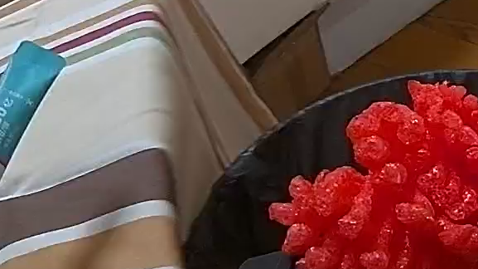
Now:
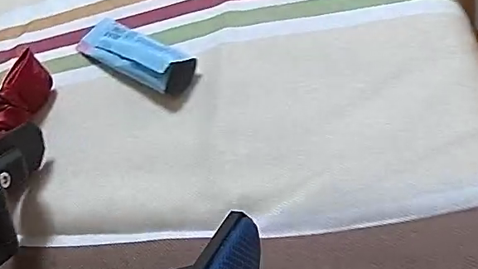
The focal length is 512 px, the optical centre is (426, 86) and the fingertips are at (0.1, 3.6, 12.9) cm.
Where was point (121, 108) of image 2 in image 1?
out of view
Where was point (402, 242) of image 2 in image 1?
[80, 185]
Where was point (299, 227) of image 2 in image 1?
[32, 189]
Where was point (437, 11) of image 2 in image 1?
[143, 45]
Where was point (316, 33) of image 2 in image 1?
[73, 73]
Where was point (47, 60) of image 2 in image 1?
out of view
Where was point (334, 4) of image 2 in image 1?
[88, 53]
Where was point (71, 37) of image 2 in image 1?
out of view
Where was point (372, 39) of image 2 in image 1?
[98, 71]
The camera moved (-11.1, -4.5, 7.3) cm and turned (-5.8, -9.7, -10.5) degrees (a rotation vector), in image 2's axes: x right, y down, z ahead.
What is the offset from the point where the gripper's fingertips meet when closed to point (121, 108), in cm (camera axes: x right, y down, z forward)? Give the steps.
Same point in image 1: out of view, so can't triangulate
Depth by eye ≈ 17.5 cm
Right of the camera ≈ -11.9 cm
Down from the camera ≈ 0.9 cm
From the fingertips = (right, down, depth) - fingertips = (-11.9, 0.9, 17.5) - (0.1, 3.6, 12.9) = (-12.0, -2.7, 4.6) cm
Would closing now pinch that exact spot? no
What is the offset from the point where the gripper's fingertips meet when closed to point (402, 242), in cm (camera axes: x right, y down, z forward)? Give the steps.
Same point in image 1: (80, 185)
Lens distortion: too large to triangulate
Depth by eye ≈ 13.4 cm
Right of the camera = (x - centre x) × depth / focal length = (402 - 426) × 13.4 / 512 = -0.6 cm
Down from the camera = (y - centre y) × depth / focal length = (242 - 86) × 13.4 / 512 = 4.1 cm
From the fingertips = (right, down, depth) - fingertips = (-0.6, 4.1, 13.4) - (0.1, 3.6, 12.9) = (-0.7, 0.5, 0.5) cm
Would closing now pinch that exact spot? yes
